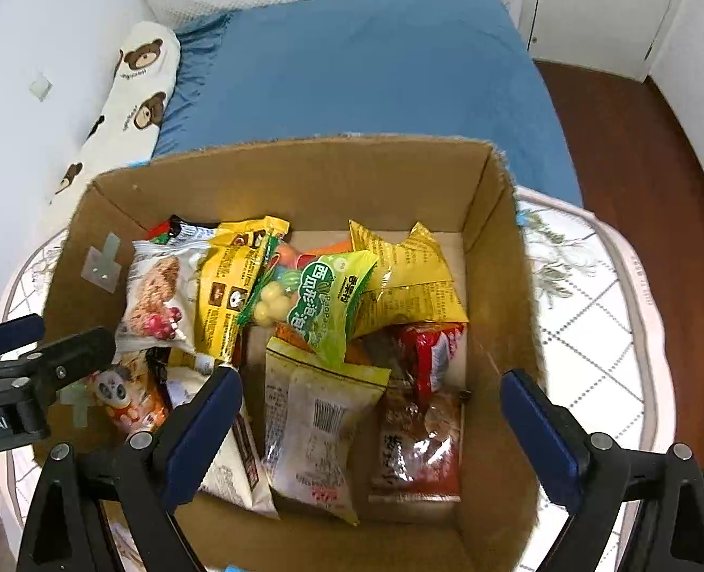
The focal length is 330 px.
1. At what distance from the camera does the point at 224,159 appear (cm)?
20
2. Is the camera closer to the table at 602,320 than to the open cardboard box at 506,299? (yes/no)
no
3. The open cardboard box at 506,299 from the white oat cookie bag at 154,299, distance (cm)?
22
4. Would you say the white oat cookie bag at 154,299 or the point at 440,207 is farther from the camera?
point at 440,207
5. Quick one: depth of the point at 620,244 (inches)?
11
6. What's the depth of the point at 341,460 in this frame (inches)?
7
